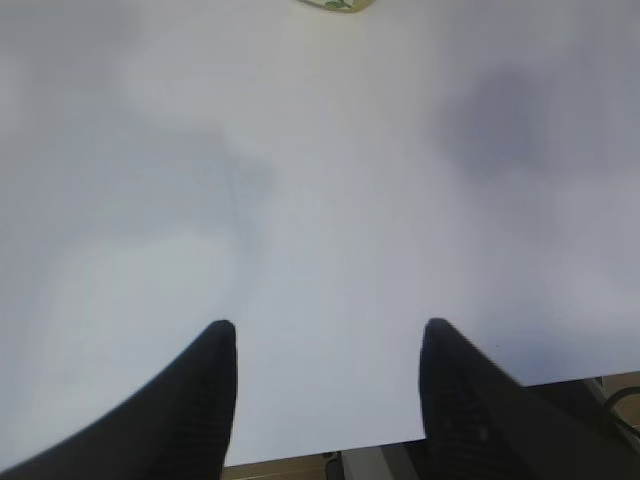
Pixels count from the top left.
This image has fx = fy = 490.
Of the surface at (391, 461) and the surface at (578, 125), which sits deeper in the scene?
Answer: surface at (391, 461)
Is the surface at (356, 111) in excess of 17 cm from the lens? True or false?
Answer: true
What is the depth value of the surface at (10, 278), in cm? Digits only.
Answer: 30.3
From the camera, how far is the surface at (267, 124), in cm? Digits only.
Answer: 31.0
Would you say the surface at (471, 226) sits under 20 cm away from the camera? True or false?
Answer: false
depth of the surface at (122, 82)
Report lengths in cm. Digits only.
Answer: 30.5
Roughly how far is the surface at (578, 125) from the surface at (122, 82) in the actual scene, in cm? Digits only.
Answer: 29.0
